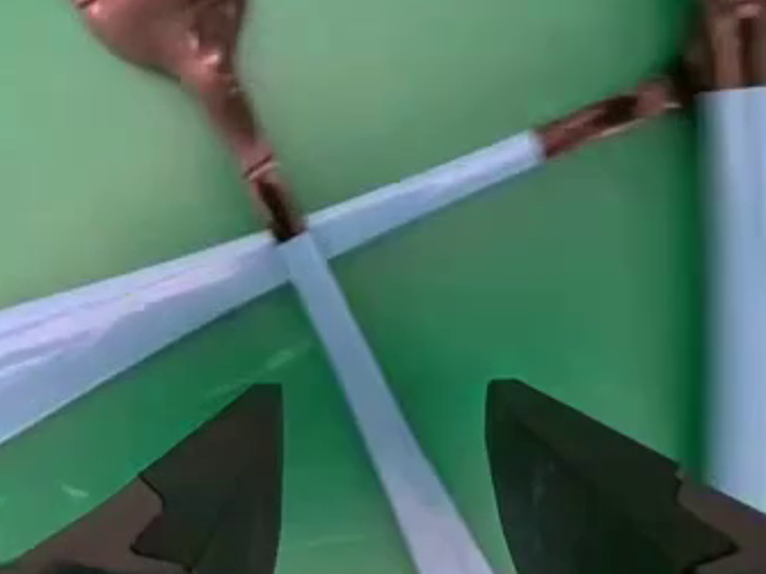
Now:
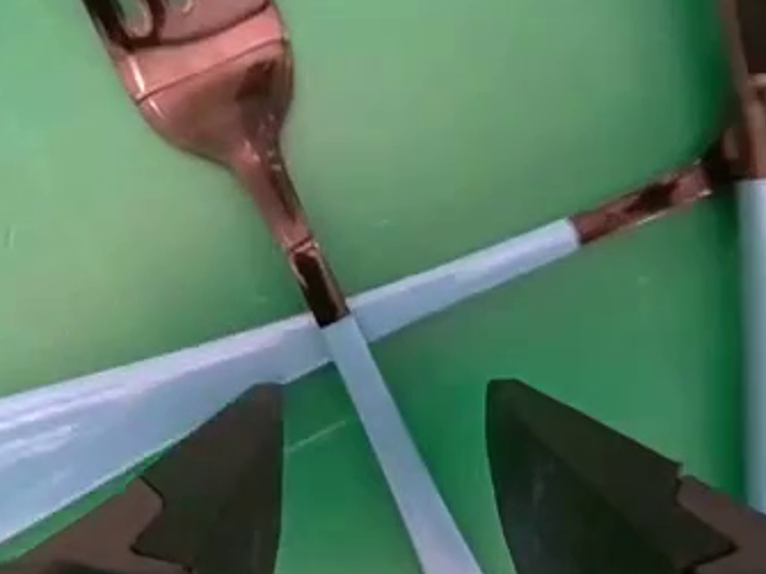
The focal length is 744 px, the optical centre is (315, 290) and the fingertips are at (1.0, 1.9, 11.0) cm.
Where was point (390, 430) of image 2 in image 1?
[352, 351]
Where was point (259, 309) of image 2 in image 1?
[214, 228]
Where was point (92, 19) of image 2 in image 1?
out of view
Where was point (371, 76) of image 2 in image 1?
out of view
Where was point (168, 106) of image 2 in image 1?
[113, 12]
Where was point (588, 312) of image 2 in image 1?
[552, 225]
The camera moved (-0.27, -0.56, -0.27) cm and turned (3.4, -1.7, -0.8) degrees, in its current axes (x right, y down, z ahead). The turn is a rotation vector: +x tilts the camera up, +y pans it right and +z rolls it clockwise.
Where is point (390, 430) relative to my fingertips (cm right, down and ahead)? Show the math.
Same point in image 1: (352, 351)
Lens distortion: small
Corrected for the turn = (352, 351) rotated by (-3.4, 1.7, 0.8) degrees = (373, 397)
Parallax in y = 397 - 430 = -33 px
Pixels from centre = 397 - 290 = 107 px
Depth = (focal length * move down - pixels from centre * move ahead) / parallax = (744 * (-0.56) - 107 * (-0.27)) / (-33) = (-416.64 - (-28.89)) / (-33) = -387.75 / (-33) = 11.8 cm
Right of the camera = (x - centre x) * depth / focal length = (390 - 315) * 11.8 / 744 = 1.2 cm
Down from the camera = (y - centre y) * depth / focal length = (430 - 290) * 11.8 / 744 = 2.2 cm
From the fingertips = (right, down, depth) - fingertips = (1.2, 2.2, 11.8) - (1.0, 1.9, 11.0) = (0.2, 0.3, 0.8) cm
Between the fingers? maybe
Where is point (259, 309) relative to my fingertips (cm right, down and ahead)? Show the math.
Same point in image 1: (214, 228)
Lens distortion: small
Corrected for the turn = (214, 228) rotated by (-3.4, 1.7, 0.8) degrees = (237, 271)
Parallax in y = 271 - 309 = -38 px
Pixels from centre = 271 - 290 = -19 px
Depth = (focal length * move down - pixels from centre * move ahead) / parallax = (744 * (-0.56) - (-19) * (-0.27)) / (-38) = (-416.64 - 5.13) / (-38) = -421.77 / (-38) = 11.1 cm
Right of the camera = (x - centre x) * depth / focal length = (259 - 315) * 11.1 / 744 = -0.8 cm
Down from the camera = (y - centre y) * depth / focal length = (309 - 290) * 11.1 / 744 = 0.3 cm
From the fingertips = (right, down, depth) - fingertips = (-0.8, 0.3, 11.1) - (1.0, 1.9, 11.0) = (-1.8, -1.6, 0.1) cm
Between the fingers? maybe
